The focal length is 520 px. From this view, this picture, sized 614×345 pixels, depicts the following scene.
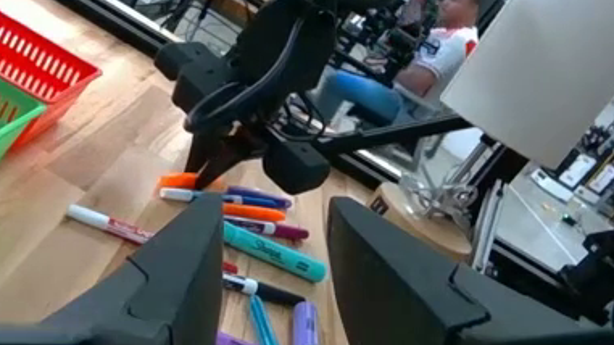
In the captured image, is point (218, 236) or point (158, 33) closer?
point (218, 236)

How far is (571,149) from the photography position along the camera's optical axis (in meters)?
0.644

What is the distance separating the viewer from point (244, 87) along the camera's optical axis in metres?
0.406

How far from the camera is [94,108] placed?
0.506 metres

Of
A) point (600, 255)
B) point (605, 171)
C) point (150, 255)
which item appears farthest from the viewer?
point (605, 171)

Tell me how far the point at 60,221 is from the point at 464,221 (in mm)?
558

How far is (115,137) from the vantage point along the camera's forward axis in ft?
1.582

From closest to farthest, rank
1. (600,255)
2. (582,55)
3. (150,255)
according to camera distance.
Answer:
1. (150,255)
2. (582,55)
3. (600,255)

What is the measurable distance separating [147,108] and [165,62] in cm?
13.5

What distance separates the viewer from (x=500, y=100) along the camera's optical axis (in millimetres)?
619

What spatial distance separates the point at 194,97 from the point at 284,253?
0.157 meters

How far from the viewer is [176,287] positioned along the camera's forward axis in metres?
0.066

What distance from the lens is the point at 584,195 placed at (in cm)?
458.0

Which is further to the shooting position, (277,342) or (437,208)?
(437,208)

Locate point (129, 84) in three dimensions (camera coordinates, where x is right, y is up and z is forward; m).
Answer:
(-0.216, 0.107, 0.609)

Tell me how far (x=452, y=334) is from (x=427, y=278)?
0.011m

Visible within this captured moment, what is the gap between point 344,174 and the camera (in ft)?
2.585

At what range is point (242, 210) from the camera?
0.502 m

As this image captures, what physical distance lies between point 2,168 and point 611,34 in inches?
23.41

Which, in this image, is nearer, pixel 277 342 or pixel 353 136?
pixel 277 342

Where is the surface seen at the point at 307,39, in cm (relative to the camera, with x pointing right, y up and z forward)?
(-0.1, 9.1, 35.6)

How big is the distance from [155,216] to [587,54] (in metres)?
0.478

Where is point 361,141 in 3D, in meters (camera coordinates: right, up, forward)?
(0.077, 0.047, 0.777)
